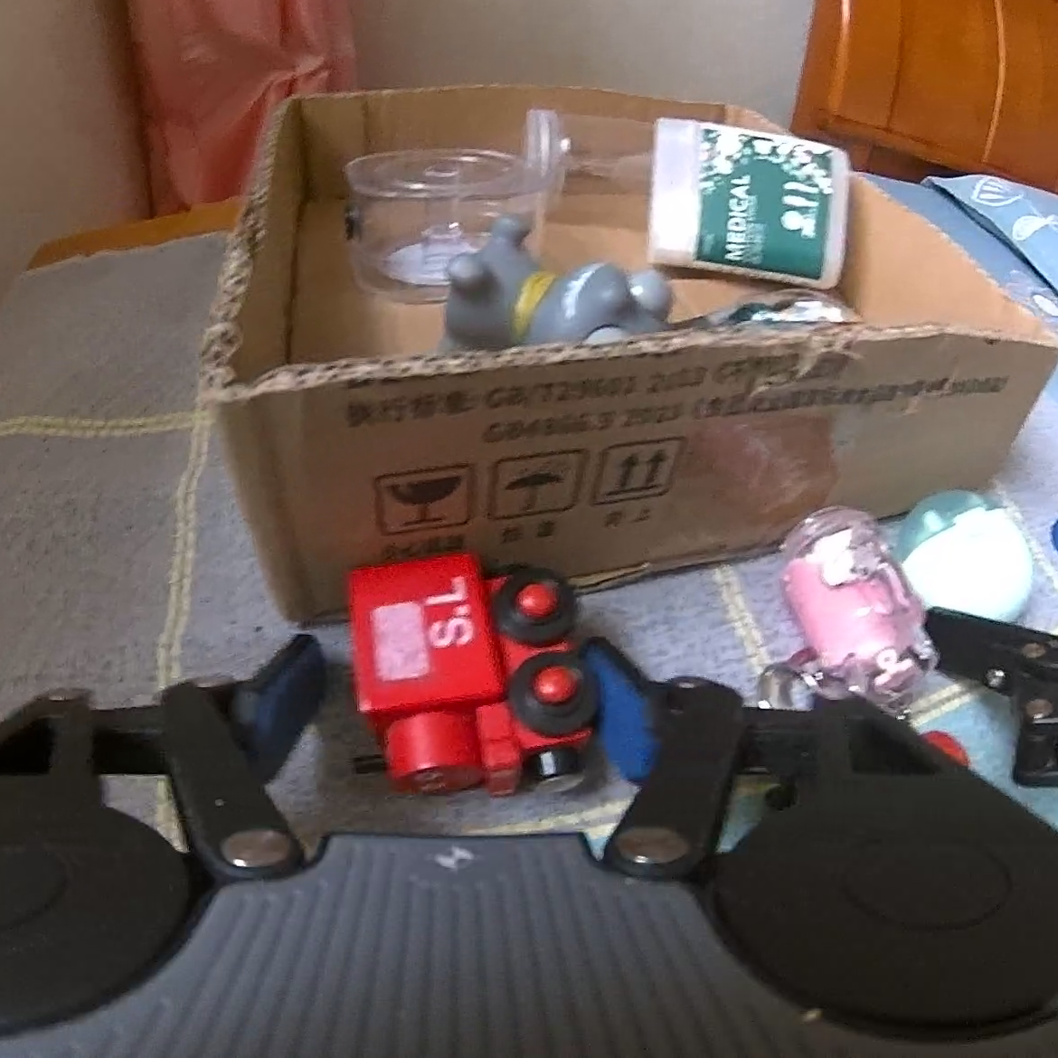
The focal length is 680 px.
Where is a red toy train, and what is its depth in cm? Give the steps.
Position in the image: (473, 688)
Edge pixels: (354, 688), (582, 664)
Apparent size = sqrt((582 - 354)**2 + (688 - 664)**2) = 229 px
Real size ~ 4.5 cm
Depth = focal length * real size / apparent size = 680 * 4.5 / 229 = 13.4 cm
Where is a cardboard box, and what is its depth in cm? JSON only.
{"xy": [368, 448], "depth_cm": 12.6}
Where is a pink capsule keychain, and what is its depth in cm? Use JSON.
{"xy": [855, 607], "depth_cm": 14.7}
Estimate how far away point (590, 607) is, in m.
0.175
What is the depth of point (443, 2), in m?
0.764
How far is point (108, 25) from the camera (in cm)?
47.9
